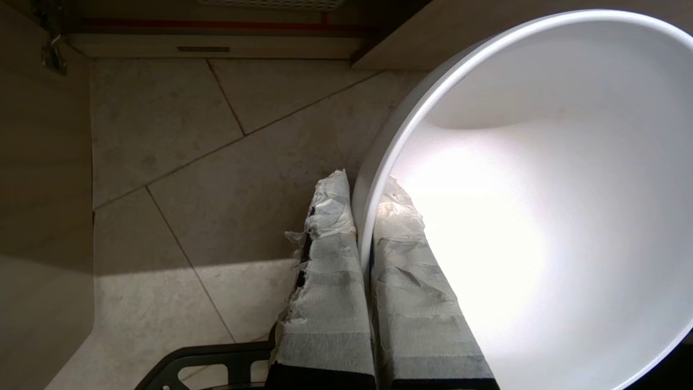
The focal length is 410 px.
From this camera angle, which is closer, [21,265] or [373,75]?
[21,265]

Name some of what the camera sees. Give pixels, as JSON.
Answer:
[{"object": "dish", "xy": [552, 221]}]

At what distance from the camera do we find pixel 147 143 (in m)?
0.657

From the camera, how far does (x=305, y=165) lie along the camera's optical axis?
28.71 inches

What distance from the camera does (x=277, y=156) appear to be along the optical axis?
0.715 meters

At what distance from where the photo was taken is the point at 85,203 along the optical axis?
57.6 centimetres

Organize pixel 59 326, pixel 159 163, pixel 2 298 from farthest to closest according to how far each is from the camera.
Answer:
pixel 159 163 → pixel 59 326 → pixel 2 298

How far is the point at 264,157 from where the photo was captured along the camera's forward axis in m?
0.710

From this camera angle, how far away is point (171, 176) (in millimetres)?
671

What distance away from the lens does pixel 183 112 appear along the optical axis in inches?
26.32

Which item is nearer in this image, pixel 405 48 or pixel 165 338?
pixel 405 48

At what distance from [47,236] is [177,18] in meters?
0.346

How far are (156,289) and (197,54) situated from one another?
1.287 feet

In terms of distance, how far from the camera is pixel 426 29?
48.9 cm

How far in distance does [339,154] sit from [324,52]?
176 mm

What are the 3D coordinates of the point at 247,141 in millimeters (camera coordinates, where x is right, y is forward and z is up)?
(-170, 700, 91)

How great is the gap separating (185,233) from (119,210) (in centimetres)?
11.1

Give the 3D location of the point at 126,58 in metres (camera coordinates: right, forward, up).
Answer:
(-0.350, 0.640, 0.216)
